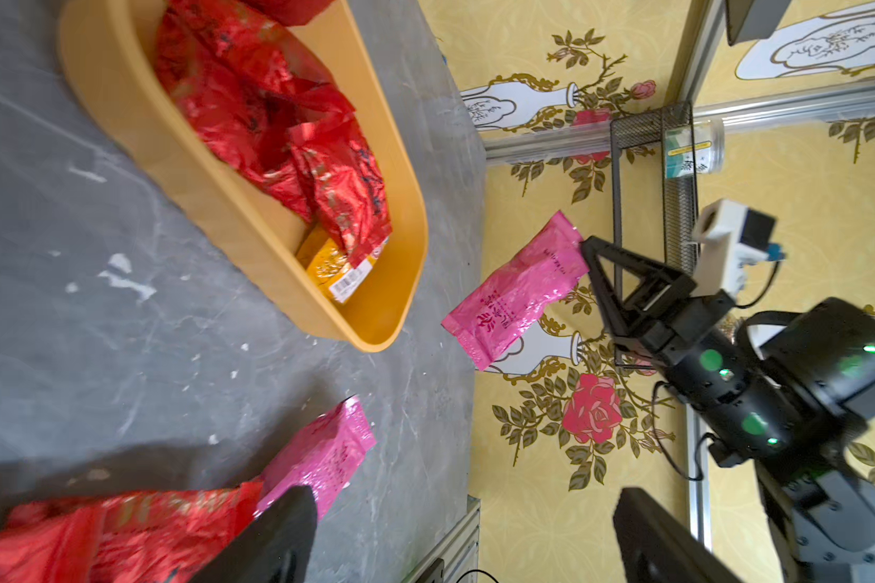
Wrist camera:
Is the white label at <342, 288> left or right of the robot hand? left
how far left-right is the pink sachet at <490, 319> relative to the hand
[cm] Leave out the unit. Positive means right. 2.7
In the approach direction, what's the distance between the fingertips and the white label at <342, 288>? [cm] Leave out the unit. 21.0
